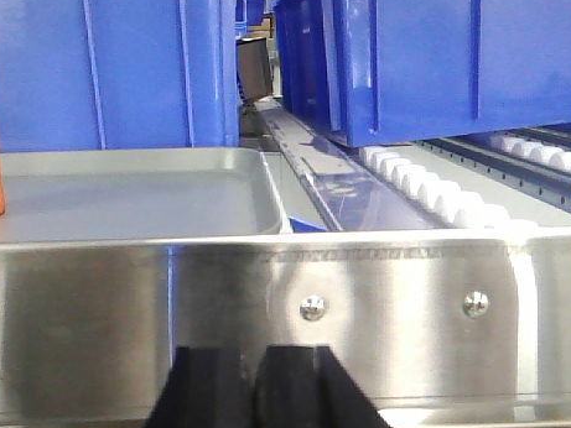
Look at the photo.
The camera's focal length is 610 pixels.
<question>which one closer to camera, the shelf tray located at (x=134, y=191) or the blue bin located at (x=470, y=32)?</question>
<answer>I'd say the shelf tray.</answer>
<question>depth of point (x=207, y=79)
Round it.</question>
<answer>45 cm or so.</answer>
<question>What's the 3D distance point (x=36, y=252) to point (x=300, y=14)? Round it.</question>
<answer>Around 60 cm, point to point.</answer>
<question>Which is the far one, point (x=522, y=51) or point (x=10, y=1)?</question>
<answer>point (x=522, y=51)</answer>
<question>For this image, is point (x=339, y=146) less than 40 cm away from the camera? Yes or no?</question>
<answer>no</answer>
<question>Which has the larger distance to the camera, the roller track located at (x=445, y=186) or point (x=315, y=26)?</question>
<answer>Point (x=315, y=26), it's more distant.</answer>
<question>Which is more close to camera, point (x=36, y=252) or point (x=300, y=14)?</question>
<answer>Point (x=36, y=252), it seems.</answer>
